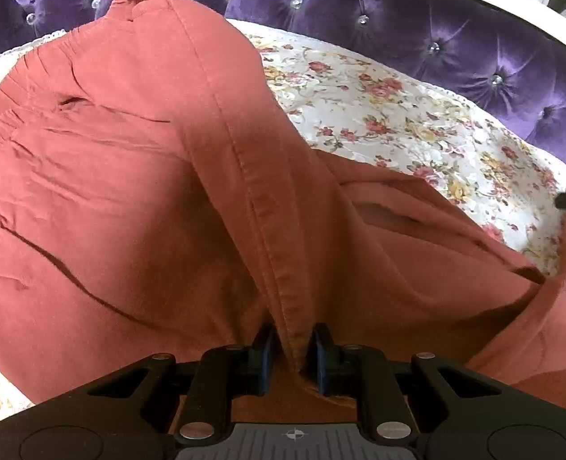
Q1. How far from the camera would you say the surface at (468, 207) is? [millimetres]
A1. 243

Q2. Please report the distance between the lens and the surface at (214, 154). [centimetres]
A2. 13.6

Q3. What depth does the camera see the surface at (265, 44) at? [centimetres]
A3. 34.3

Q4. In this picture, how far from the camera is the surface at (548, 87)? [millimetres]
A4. 317

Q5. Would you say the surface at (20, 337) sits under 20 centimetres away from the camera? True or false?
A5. True.

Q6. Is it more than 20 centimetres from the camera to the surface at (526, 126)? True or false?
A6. True.

